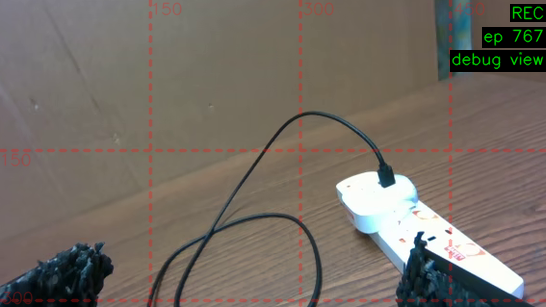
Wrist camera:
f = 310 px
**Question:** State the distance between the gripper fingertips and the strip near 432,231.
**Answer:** ~10.0 inches

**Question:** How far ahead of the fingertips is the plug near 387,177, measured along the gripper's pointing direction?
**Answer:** ~7.7 inches

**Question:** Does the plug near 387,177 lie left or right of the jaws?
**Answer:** right

